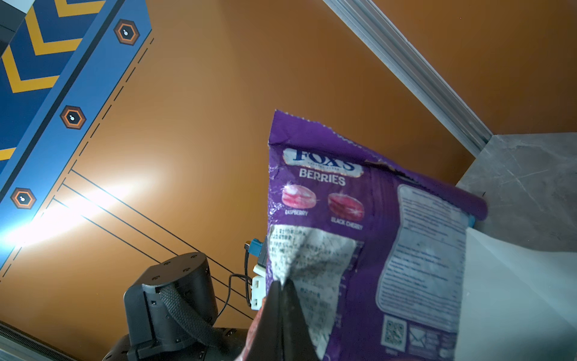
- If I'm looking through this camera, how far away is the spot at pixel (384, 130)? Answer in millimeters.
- 513 millimeters
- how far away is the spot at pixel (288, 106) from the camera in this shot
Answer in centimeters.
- 47.8 centimeters
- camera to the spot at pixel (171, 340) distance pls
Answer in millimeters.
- 174 millimeters
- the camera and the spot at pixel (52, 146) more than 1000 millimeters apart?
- no
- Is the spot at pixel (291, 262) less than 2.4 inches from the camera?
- no
